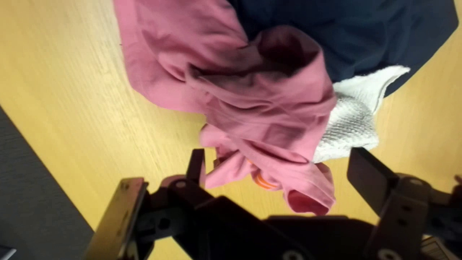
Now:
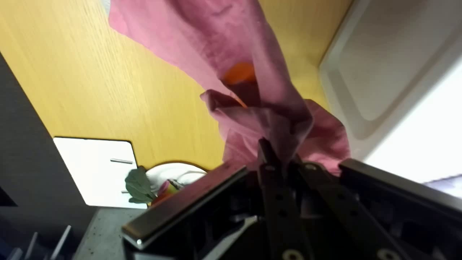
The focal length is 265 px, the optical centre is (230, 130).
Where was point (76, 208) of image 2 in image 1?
out of view
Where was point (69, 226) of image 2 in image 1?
out of view
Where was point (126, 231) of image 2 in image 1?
on the gripper
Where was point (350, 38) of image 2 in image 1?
out of view
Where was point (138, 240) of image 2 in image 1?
on the gripper
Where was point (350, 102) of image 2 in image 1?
out of view
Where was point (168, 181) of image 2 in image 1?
out of view
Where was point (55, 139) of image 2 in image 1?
out of view
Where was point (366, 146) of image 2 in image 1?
out of view
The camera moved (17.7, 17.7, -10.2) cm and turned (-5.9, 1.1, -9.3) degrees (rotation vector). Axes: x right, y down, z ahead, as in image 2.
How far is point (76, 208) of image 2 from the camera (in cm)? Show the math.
Same point in image 1: out of view, so can't triangulate
Depth ≈ 237.8 cm
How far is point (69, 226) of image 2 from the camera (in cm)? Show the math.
Same point in image 1: out of view, so can't triangulate
Depth ≈ 260.2 cm
